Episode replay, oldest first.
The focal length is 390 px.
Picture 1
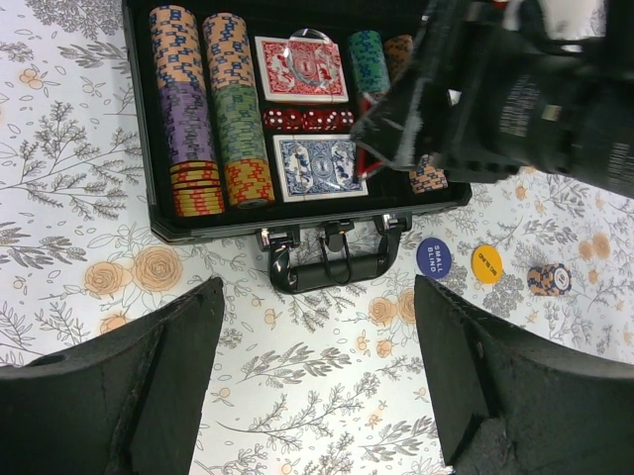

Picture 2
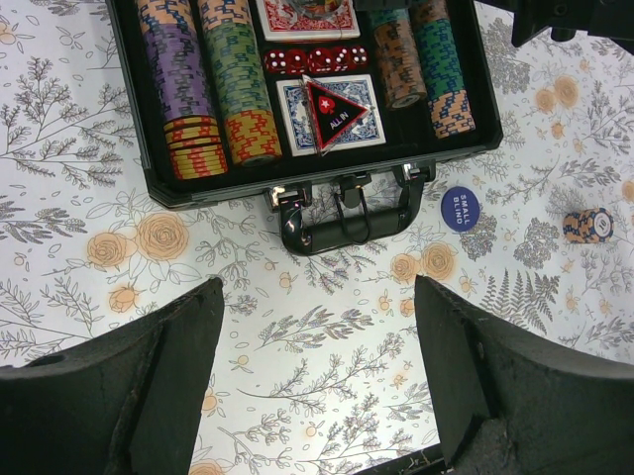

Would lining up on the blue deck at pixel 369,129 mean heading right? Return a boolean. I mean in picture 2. true
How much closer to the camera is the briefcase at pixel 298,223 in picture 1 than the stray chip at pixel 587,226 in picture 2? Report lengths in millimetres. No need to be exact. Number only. 107
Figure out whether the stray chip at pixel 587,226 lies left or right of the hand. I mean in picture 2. right
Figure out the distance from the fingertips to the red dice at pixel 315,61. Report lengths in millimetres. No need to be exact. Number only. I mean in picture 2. 256
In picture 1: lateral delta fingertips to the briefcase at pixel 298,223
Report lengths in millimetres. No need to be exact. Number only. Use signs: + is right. -18
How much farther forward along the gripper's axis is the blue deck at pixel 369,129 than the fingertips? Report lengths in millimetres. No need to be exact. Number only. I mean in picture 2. 218
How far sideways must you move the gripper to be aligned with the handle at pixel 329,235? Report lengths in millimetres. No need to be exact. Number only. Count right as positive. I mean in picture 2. +8
